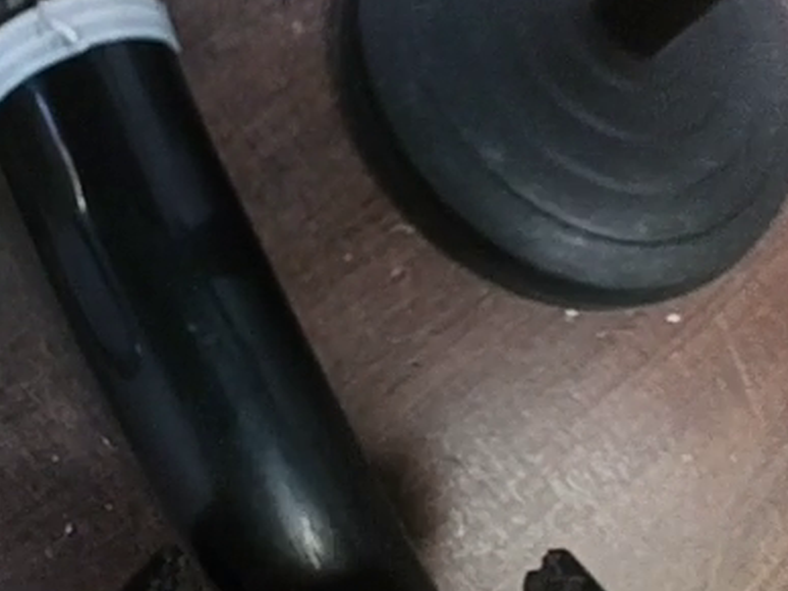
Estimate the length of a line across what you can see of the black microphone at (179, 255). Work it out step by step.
Actual span ≈ 3.1 cm
Opposite edges: (64, 307), (250, 224)
Span in pixels = √((250 - 64)² + (307 - 224)²) = 204 px
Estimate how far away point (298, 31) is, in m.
0.136
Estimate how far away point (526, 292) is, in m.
0.131
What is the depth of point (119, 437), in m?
0.119
